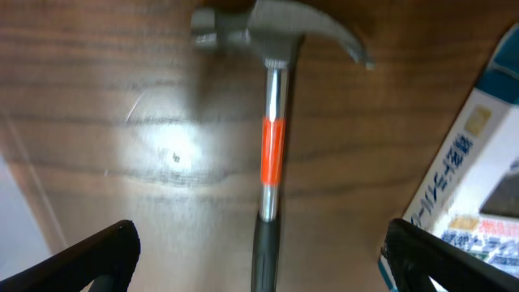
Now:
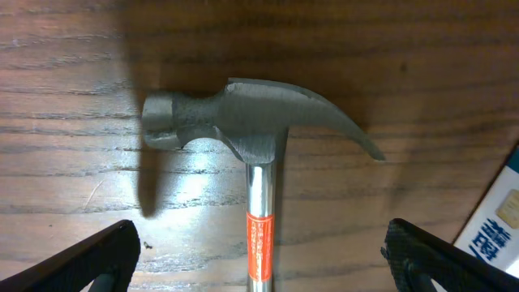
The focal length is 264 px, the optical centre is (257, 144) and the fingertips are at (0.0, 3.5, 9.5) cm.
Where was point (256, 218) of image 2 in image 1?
[271, 120]
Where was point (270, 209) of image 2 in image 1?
[282, 115]
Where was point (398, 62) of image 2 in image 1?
out of view
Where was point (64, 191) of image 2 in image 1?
[112, 103]
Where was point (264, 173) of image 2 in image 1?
[280, 76]
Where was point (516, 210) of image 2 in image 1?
[478, 121]
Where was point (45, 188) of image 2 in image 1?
[97, 100]
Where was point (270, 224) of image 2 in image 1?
[281, 128]
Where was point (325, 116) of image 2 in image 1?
[330, 28]
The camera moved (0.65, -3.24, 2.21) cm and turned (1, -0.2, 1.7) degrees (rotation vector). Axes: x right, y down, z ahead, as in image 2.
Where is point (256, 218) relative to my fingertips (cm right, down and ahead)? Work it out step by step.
Same point in image 1: (271, 120)
Lens distortion: small
With the camera's turn undone = (271, 120) rotated by (-1, 0.2, -1.7) degrees = (271, 124)
Parallax in y = 124 − 218 = -94 px
Pixels from centre = 124 − 144 = -20 px
Depth = (focal length × move down − pixels from centre × move ahead) ÷ parallax = (264 × (-3.24) − (-20) × 2.21) ÷ (-94) = (-855.36 − (-44.2)) ÷ (-94) = -811.16 ÷ (-94) = 8.6 cm
Right of the camera = (x − centre x) × depth ÷ focal length = (256 − 257) × 8.6 ÷ 264 = 0.0 cm
Down from the camera = (y − centre y) × depth ÷ focal length = (218 − 144) × 8.6 ÷ 264 = 2.4 cm
Offset = (right, down, depth) − fingertips = (0.0, 2.4, 8.6) − (0.0, 3.5, 9.5) = (0.0, -1.1, -0.9) cm
Between the fingers? maybe
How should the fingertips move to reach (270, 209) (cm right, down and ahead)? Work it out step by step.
Same point in image 1: (282, 115)
Lens distortion: small
With the camera's turn undone = (282, 115) rotated by (-1, 0.2, -1.7) degrees = (282, 119)
Parallax in y = 119 − 209 = -90 px
Pixels from centre = 119 − 144 = -25 px
Depth = (focal length × move down − pixels from centre × move ahead) ÷ parallax = (264 × (-3.24) − (-25) × 2.21) ÷ (-90) = (-855.36 − (-55.25)) ÷ (-90) = -800.11 ÷ (-90) = 8.9 cm
Right of the camera = (x − centre x) × depth ÷ focal length = (270 − 257) × 8.9 ÷ 264 = 0.4 cm
Down from the camera = (y − centre y) × depth ÷ focal length = (209 − 144) × 8.9 ÷ 264 = 2.2 cm
Offset = (right, down, depth) − fingertips = (0.4, 2.2, 8.9) − (0.0, 3.5, 9.5) = (0.4, -1.3, -0.6) cm
Between the fingers? maybe
